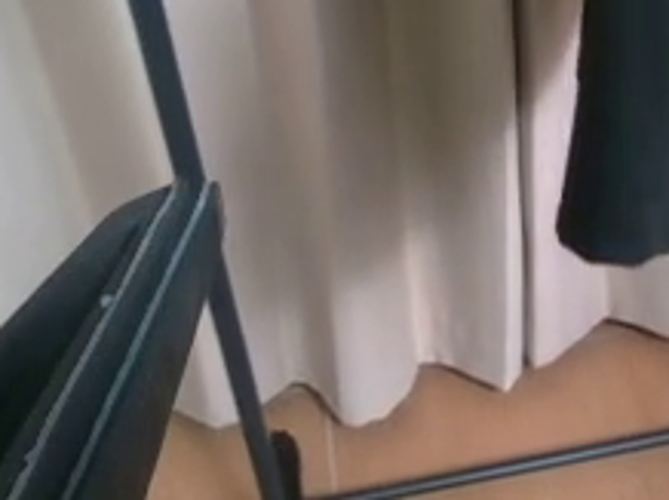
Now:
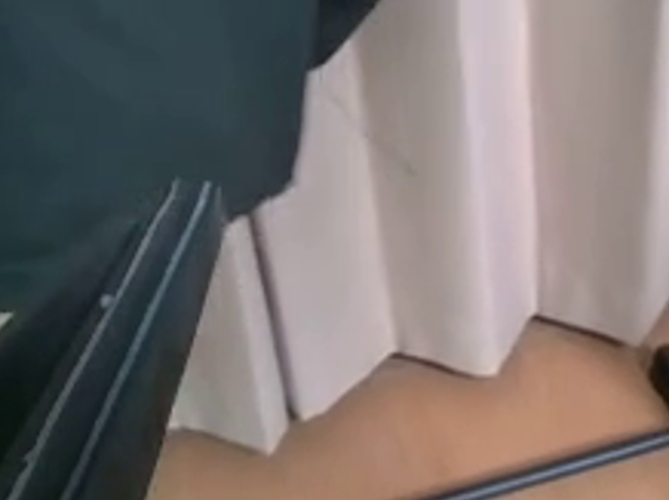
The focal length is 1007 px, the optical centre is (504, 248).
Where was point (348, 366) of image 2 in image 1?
[573, 326]
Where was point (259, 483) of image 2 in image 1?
[496, 414]
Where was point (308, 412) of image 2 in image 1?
[539, 361]
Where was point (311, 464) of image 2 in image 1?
[538, 403]
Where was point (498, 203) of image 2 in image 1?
out of view
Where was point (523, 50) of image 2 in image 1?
out of view
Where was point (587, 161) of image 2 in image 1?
out of view
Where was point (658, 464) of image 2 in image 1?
out of view
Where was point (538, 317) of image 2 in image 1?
out of view
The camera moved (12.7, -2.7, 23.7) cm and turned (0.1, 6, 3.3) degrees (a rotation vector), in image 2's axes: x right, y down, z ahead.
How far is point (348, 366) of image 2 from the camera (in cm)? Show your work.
In image 1: (573, 326)
Lens distortion: small
Corrected for the turn = (573, 326) rotated by (-0.1, -6, -3.3) degrees = (472, 327)
Parallax in x = 472 - 348 = 124 px
Pixels from centre = 472 - 504 = -32 px
Depth = (focal length * move right - pixels from centre * move ahead) / parallax = (1007 * 12.7 - (-32) * 23.7) / 124 = (12788.9 - (-758.4)) / 124 = 13547.3 / 124 = 109.3 cm
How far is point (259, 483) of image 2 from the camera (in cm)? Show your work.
In image 1: (496, 414)
Lens distortion: small
Corrected for the turn = (496, 414) rotated by (-0.1, -6, -3.3) degrees = (400, 420)
Parallax in x = 400 - 259 = 141 px
Pixels from centre = 400 - 504 = -104 px
Depth = (focal length * move right - pixels from centre * move ahead) / parallax = (1007 * 12.7 - (-104) * 23.7) / 141 = (12788.9 - (-2464.8)) / 141 = 15253.7 / 141 = 108.2 cm
